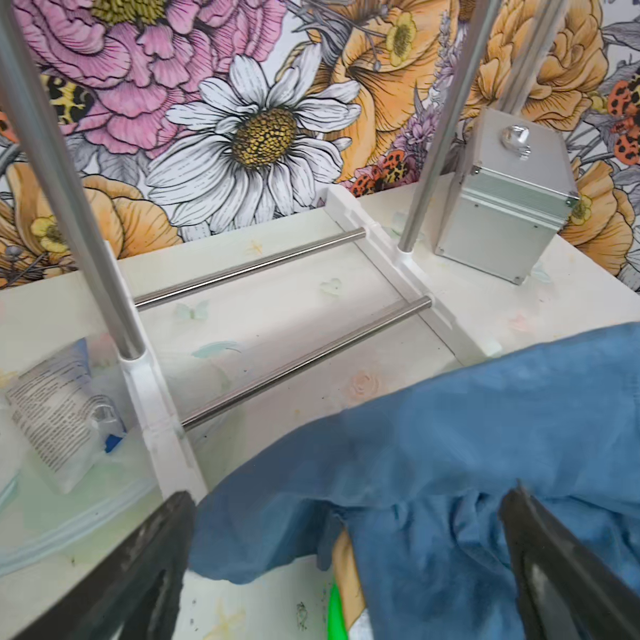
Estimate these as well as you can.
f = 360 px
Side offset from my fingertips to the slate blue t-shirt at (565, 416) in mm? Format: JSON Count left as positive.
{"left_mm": -118}

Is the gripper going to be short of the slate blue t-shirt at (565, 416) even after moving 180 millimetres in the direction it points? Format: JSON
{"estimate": false}

